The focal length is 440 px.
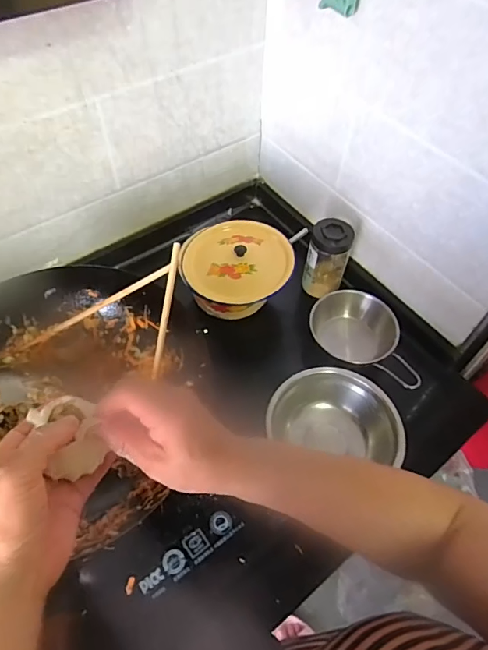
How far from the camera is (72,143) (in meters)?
0.594

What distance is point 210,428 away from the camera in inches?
12.49

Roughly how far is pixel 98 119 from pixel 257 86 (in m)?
0.272

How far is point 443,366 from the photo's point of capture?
0.663 m

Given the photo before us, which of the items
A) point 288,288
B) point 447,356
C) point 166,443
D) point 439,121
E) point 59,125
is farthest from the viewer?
point 288,288

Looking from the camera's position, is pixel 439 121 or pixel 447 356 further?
pixel 447 356

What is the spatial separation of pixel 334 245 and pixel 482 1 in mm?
318

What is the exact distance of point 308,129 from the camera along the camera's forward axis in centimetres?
69.4

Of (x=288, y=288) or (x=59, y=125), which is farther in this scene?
(x=288, y=288)

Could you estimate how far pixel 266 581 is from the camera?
50.3cm

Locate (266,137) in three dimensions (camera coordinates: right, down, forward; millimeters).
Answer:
(41, -335, 788)

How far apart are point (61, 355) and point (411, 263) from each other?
1.655 ft

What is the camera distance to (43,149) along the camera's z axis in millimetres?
576

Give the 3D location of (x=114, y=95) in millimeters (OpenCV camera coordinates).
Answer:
(-173, -305, 587)

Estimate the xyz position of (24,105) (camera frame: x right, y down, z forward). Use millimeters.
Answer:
(-262, -262, 528)

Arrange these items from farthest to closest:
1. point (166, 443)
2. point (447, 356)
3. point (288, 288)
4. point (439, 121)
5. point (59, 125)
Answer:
1. point (288, 288)
2. point (447, 356)
3. point (59, 125)
4. point (439, 121)
5. point (166, 443)

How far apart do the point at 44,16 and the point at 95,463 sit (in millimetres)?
476

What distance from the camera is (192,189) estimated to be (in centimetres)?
78.3

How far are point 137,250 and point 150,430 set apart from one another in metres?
0.527

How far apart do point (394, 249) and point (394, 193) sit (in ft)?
0.282

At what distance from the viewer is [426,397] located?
0.679m

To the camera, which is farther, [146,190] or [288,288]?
[288,288]

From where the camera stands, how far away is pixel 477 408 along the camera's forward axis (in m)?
0.650
